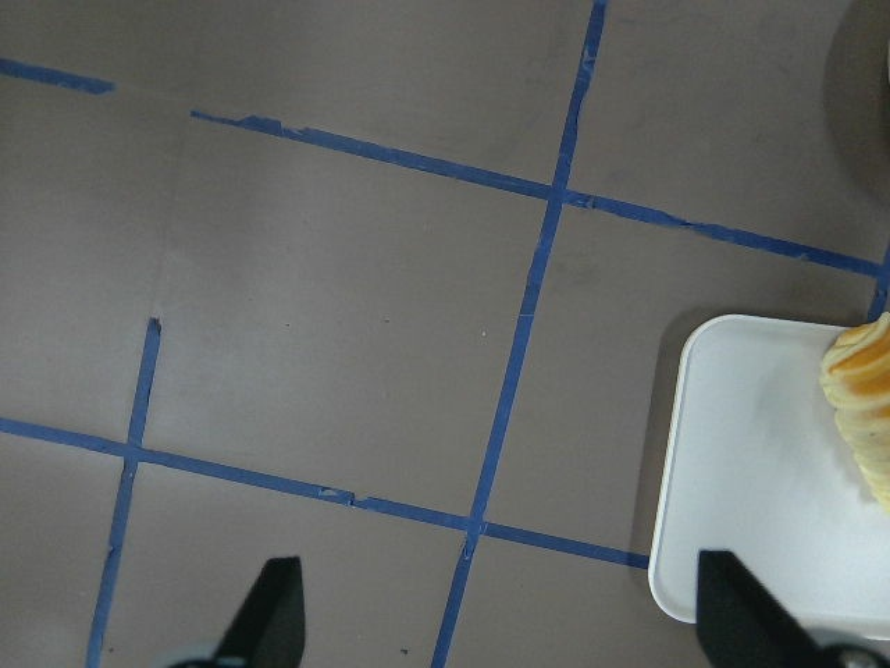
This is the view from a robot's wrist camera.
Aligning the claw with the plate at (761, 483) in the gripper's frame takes 8.3 inches to the right and 3.2 inches down.
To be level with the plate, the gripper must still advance 11.5 inches.
